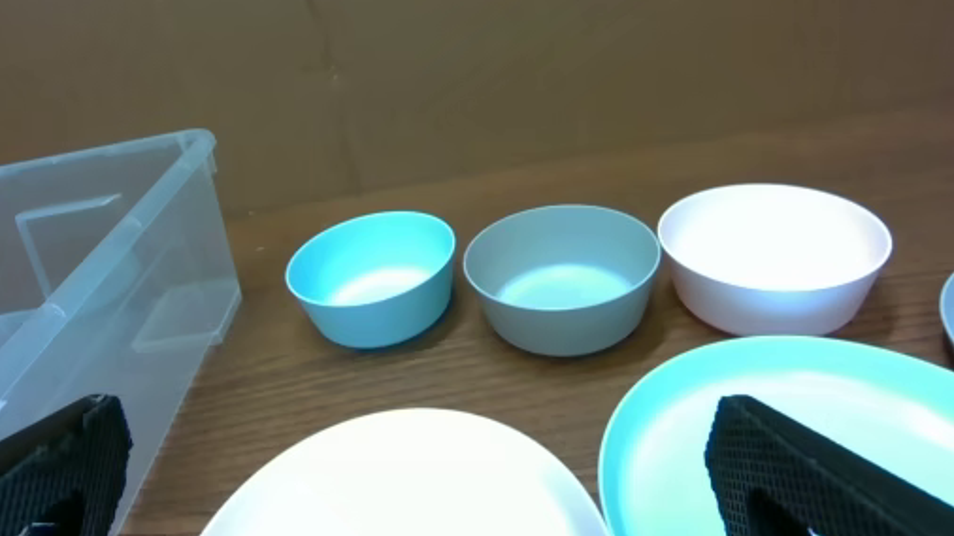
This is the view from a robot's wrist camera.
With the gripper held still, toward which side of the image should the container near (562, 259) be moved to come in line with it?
left
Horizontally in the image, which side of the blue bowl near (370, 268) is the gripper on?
right
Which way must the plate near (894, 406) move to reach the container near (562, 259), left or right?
left
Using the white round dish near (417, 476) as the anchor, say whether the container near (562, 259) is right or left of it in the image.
right
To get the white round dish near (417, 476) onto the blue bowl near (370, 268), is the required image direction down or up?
up
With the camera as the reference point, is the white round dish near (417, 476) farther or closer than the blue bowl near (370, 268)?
closer
